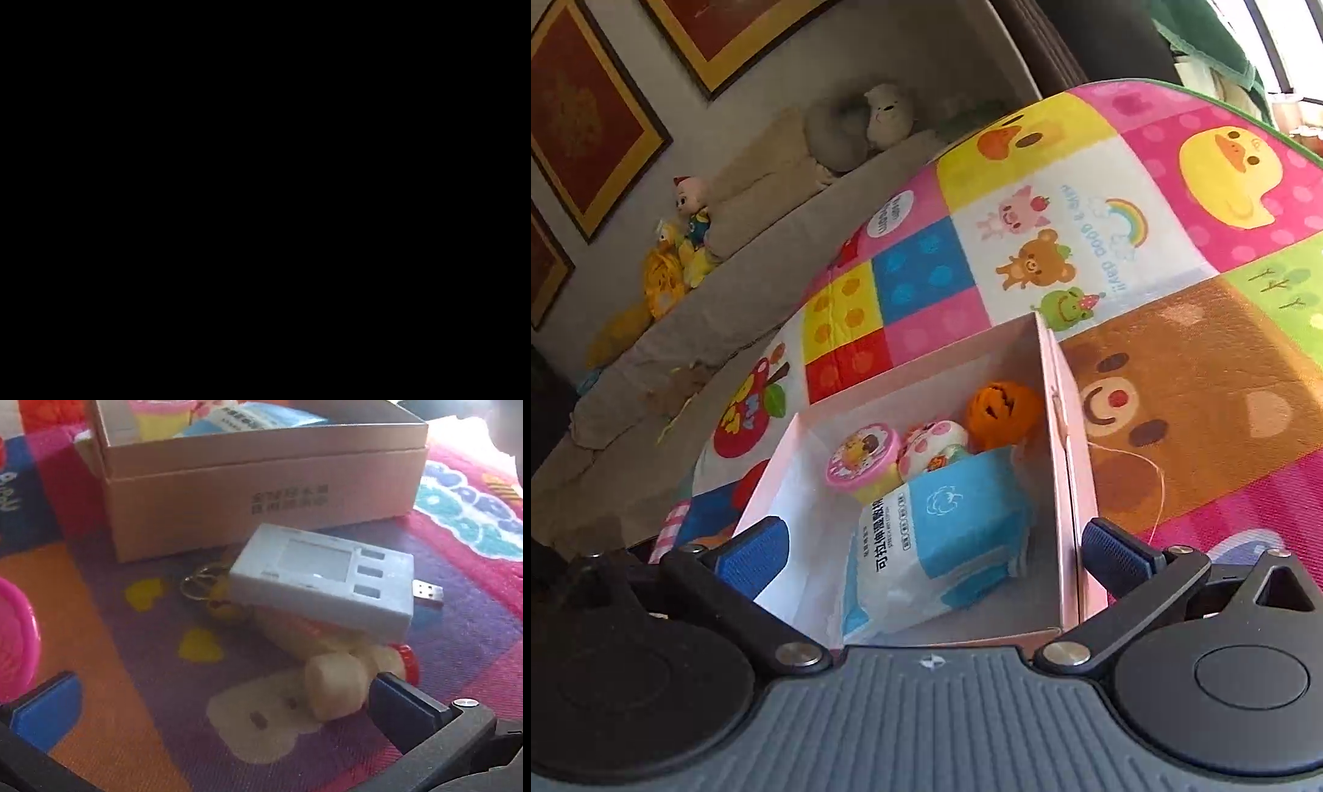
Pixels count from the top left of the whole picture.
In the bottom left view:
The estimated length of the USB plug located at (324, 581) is 78 mm.
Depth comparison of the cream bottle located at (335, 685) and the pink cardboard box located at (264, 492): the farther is the pink cardboard box.
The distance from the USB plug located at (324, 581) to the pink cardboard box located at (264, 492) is 80 mm.
